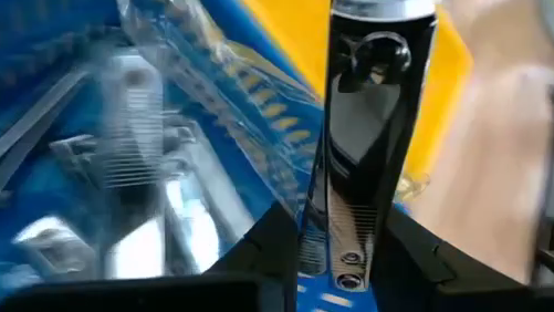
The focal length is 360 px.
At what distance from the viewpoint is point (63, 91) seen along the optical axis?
130 mm

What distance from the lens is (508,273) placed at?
0.29 meters

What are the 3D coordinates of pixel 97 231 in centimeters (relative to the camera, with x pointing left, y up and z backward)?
(6.2, -2.6, -12.9)

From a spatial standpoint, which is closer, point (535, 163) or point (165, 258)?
point (165, 258)

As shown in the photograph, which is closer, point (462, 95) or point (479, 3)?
point (462, 95)

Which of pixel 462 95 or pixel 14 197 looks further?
pixel 462 95

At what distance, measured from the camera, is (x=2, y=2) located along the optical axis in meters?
0.09

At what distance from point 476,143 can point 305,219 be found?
0.896ft

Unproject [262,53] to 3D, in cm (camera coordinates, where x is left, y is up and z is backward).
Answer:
(0.5, 3.5, -12.1)

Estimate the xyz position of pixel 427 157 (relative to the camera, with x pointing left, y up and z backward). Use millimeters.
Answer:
(-69, -1, -159)

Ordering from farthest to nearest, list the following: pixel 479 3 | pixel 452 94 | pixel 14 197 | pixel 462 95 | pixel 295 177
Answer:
pixel 479 3 > pixel 462 95 > pixel 452 94 > pixel 295 177 > pixel 14 197

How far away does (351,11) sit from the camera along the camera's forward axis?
51mm

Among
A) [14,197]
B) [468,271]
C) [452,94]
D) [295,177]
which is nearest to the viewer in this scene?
[468,271]

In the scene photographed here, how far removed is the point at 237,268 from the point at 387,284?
0.04m

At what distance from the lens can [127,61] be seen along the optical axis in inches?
5.24

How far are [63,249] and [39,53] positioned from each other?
0.06 m

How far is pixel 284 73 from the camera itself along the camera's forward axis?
123mm

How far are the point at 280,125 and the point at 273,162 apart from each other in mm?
22

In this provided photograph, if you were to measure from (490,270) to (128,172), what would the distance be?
0.12 metres

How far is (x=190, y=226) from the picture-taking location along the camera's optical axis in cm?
14.2

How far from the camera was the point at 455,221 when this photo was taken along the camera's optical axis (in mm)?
261

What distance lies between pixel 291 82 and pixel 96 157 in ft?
0.24

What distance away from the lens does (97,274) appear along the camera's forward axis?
12.7 centimetres
